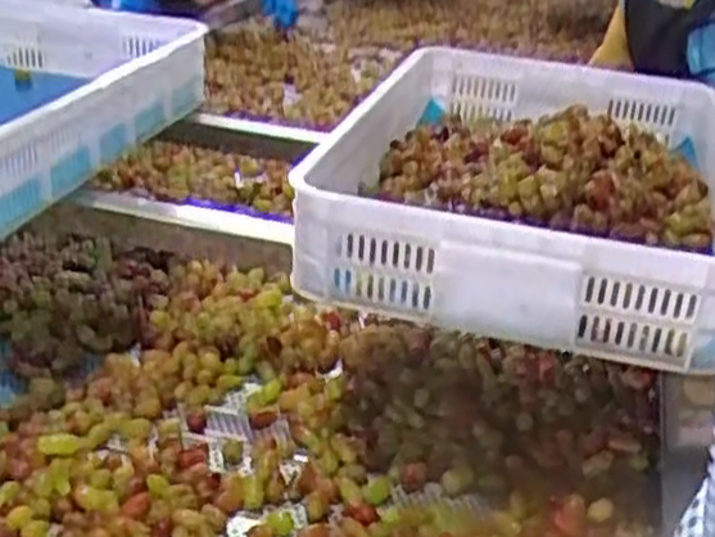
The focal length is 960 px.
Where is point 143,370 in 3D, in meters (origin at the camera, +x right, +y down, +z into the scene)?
(-0.225, 0.107, 1.014)

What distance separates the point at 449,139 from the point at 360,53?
902 mm

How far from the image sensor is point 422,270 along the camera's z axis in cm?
79.0

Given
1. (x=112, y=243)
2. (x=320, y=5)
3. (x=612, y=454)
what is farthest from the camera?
(x=320, y=5)

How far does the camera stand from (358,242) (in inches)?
31.12

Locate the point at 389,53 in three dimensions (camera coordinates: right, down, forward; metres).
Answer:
(0.068, -0.455, 2.031)

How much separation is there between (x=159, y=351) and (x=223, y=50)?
671 mm

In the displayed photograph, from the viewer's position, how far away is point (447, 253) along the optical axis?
75.7 centimetres

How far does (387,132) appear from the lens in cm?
103.9

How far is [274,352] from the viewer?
103.2 centimetres

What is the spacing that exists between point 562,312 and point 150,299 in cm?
53.0

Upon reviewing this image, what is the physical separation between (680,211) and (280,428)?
1.456 feet

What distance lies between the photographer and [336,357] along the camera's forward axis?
3.372 ft

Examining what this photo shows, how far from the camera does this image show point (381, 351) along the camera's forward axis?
1054 mm

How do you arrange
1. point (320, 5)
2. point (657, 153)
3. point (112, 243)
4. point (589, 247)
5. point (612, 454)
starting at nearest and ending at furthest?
point (589, 247), point (612, 454), point (657, 153), point (112, 243), point (320, 5)

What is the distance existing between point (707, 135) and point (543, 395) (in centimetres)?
35.8

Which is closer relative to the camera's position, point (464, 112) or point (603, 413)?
point (603, 413)

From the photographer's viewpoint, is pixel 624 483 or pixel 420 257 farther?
pixel 624 483

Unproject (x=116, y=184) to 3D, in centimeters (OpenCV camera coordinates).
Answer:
(-34.3, -11.9, 137.4)

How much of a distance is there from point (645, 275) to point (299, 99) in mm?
1012

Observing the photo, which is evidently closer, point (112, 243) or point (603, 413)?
point (603, 413)

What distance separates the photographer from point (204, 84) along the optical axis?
140.4 cm

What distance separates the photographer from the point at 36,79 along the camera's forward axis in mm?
1309
